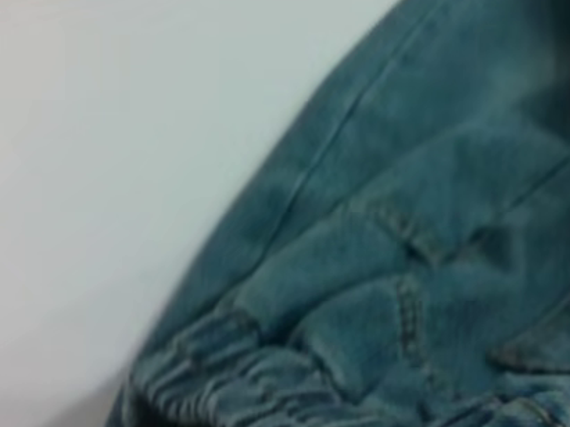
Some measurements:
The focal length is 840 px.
Prompt: what is distance of the surface at (25,85) to the camera
Reply in plain English.
Response: The camera is 31.3 cm from the surface at (25,85).

Prompt: what is distance of the surface at (57,78) to the camera
Reply in plain English.
Response: The camera is 31.7 cm from the surface at (57,78).

Prompt: what is distance of the surface at (222,200) to the camera
Reply in plain English.
Response: The camera is 30.4 cm from the surface at (222,200).

Prompt: what is distance of the surface at (199,173) to the camera
Reply in plain English.
Response: The camera is 30.7 cm from the surface at (199,173).

Prompt: what is distance of the surface at (280,142) to the camera
Reply in plain English.
Response: The camera is 31.7 cm from the surface at (280,142).

Prompt: what is distance of the surface at (17,234) to the camera
Reply in plain English.
Response: The camera is 28.3 cm from the surface at (17,234).

Prompt: Estimate how far from the lens the surface at (444,11) is. Reply in plain English.
Response: 36.5 cm from the camera.

